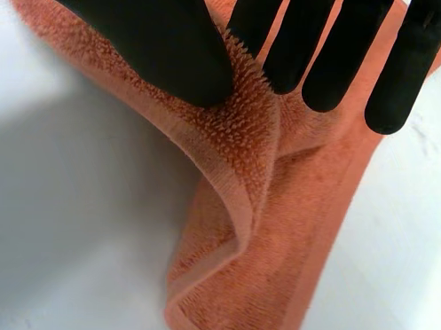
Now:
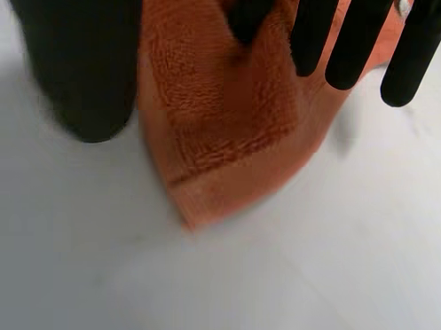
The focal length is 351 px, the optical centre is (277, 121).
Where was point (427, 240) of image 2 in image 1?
[420, 229]
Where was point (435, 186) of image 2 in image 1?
[433, 192]
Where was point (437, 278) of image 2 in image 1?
[423, 253]
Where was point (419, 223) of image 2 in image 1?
[417, 217]
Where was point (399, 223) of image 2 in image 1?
[403, 217]
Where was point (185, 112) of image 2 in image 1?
[286, 150]
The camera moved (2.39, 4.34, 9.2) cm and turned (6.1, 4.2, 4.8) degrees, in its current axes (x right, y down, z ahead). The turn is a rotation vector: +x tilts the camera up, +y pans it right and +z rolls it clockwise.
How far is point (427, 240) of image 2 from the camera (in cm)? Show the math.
In image 1: (420, 229)
Lens distortion: small
Corrected for the turn = (420, 229) rotated by (-6.1, -4.2, -4.8) degrees = (406, 256)
Shift in x = 406 - 427 = -21 px
Pixels from centre = 406 - 277 = 129 px
Depth = (focal length · move right - pixels from centre · move ahead) / shift = (351 · 2.39 - 129 · 9.2) / (-21) = (838.89 - 1186.8) / (-21) = -347.91 / (-21) = 16.6 cm
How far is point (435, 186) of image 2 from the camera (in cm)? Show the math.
In image 1: (433, 192)
Lens distortion: small
Corrected for the turn = (433, 192) rotated by (-6.1, -4.2, -4.8) degrees = (413, 217)
Shift in y = 217 - 186 = 31 px
Pixels from centre = 217 - 121 = 96 px
Depth = (focal length · move down - pixels from centre · move ahead) / shift = (351 · 4.34 - 96 · 9.2) / 31 = (1523.34 - 883.2) / 31 = 640.14 / 31 = 20.6 cm
